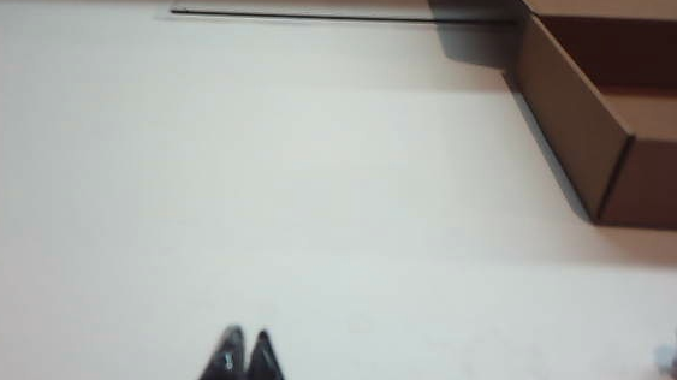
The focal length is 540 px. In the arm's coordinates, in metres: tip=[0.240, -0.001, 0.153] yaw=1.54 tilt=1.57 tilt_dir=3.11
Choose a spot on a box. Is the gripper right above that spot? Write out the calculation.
Box: pixel (581, 119)
Going straight down, the gripper lands: below the picture
Offset right in the picture ~ 0.184 m
Offset up in the picture ~ 0.243 m
Picture right, in the arm's axes = (cos(yaw), sin(yaw)) = (cos(1.54), sin(1.54)) = (0.031, 1.000)
Picture up, in the arm's axes = (-sin(yaw), cos(yaw)) = (-1.000, 0.031)
Move = offset right * picture right + offset up * picture up = 0.184 * (0.031, 1.000) + 0.243 * (-1.000, 0.031) = (-0.237, 0.192) m
Goal = tip + move = (0.240, -0.001) + (-0.237, 0.192) = (0.003, 0.191) m
Distance to move = sqrt((-0.237)**2 + 0.192**2) = 0.305 m
Lined up (within 0.02 m)? 0.305 >= 0.02, so no
